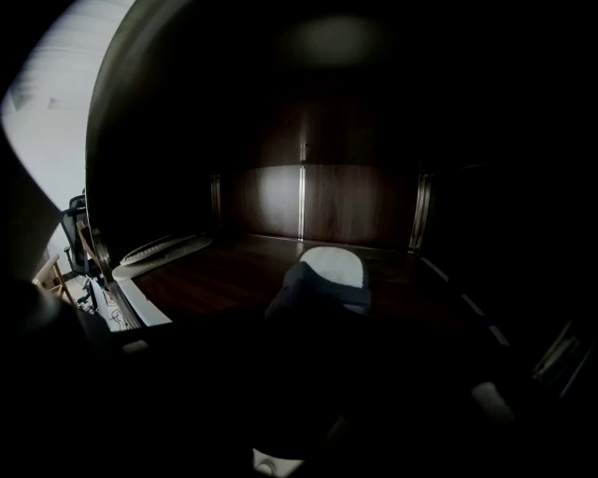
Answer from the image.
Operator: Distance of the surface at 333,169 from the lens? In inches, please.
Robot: approximately 14.8 in
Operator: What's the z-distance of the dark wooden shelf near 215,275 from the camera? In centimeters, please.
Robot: approximately 22.5 cm
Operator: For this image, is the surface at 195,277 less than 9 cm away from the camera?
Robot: nope
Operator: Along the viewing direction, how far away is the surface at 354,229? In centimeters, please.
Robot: approximately 40.1 cm
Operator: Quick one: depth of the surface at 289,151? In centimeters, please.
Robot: approximately 38.8 cm
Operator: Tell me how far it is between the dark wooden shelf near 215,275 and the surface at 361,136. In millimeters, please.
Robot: approximately 469 mm
